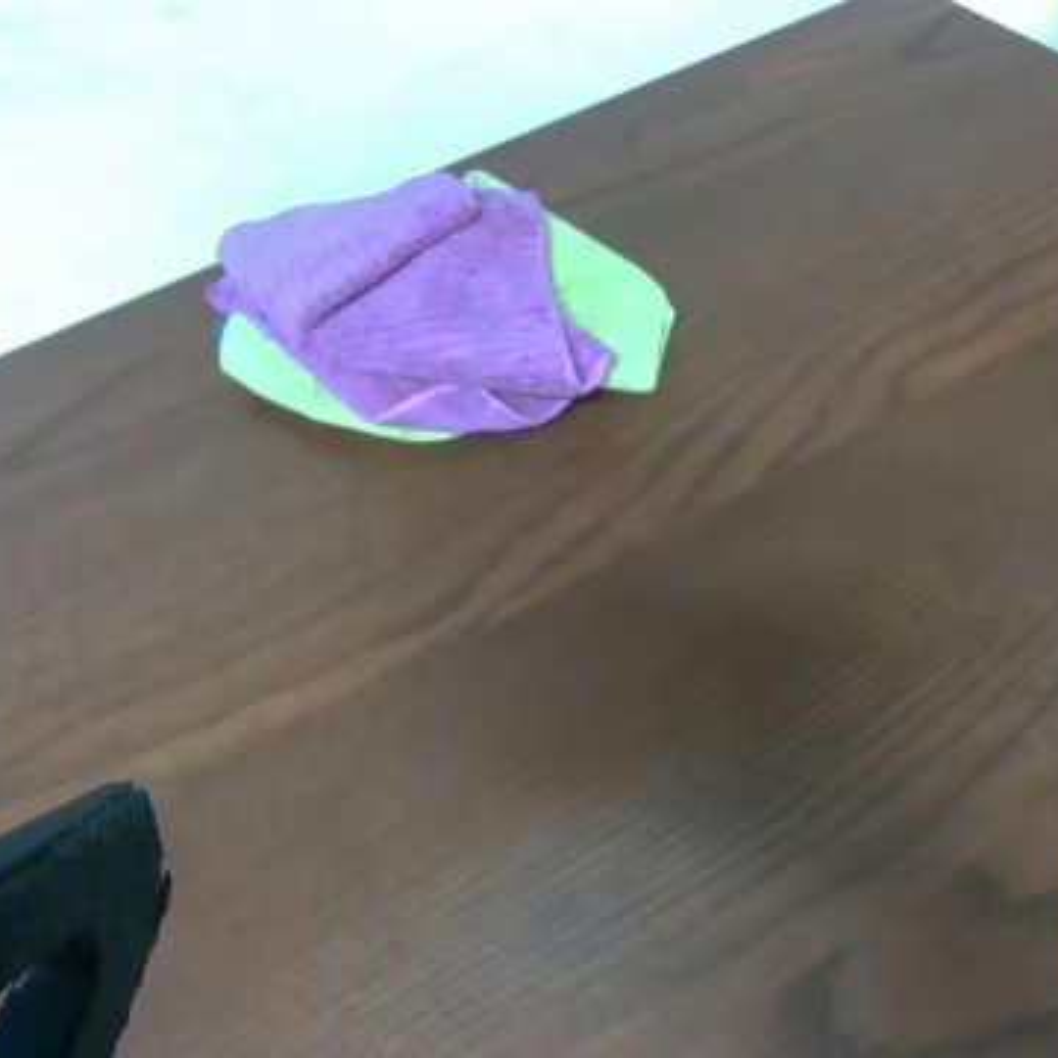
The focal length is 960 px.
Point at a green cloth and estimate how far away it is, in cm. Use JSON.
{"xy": [612, 298], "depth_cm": 48.5}
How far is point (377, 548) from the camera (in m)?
0.44
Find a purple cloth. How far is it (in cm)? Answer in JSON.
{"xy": [392, 283], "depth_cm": 45.2}
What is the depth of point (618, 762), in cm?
36.3
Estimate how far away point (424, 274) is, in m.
0.45
